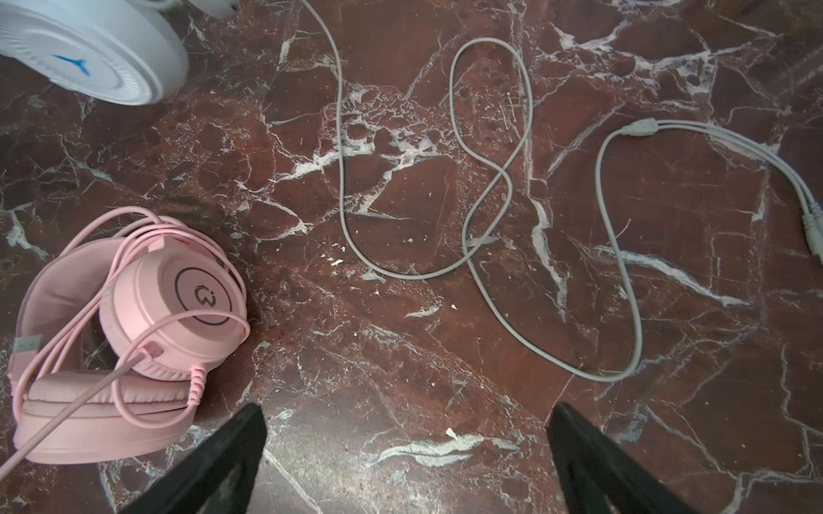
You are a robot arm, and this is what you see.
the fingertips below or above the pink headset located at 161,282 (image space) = Below.
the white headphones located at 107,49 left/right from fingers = Left by 16.6 cm.
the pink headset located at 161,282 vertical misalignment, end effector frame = Down by 2.6 cm.
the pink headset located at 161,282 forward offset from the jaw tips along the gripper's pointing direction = 11.8 cm.
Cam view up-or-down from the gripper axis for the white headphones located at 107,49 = Up.
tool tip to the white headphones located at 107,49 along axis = 13.5 cm.
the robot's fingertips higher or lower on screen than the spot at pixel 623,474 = Higher.
